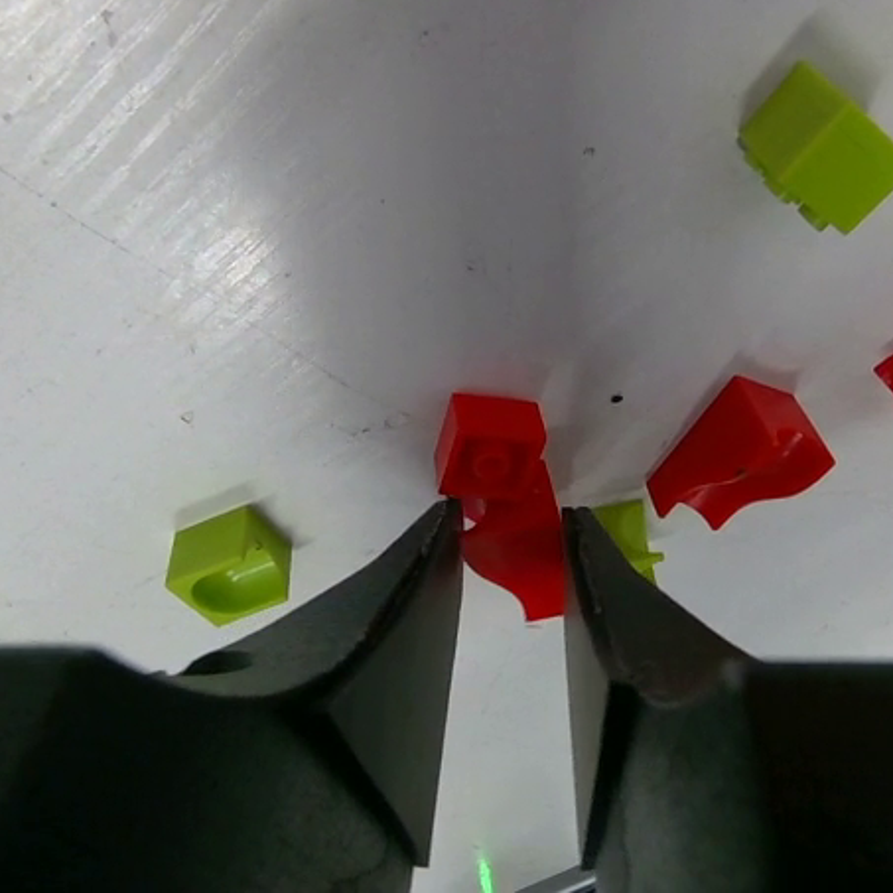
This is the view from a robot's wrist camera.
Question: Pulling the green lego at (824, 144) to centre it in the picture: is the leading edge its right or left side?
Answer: Left.

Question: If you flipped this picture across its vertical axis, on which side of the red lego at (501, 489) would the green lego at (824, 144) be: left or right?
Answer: Left.

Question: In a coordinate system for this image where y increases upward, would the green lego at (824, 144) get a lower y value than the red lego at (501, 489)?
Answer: No.

